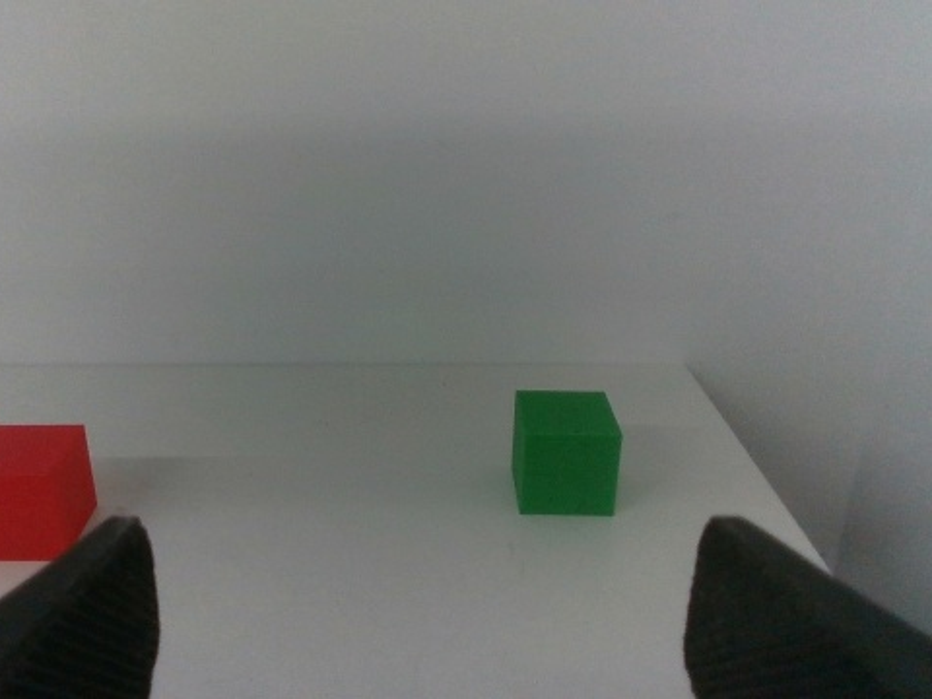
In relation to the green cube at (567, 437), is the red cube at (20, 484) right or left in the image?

left

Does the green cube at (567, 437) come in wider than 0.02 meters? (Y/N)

Y

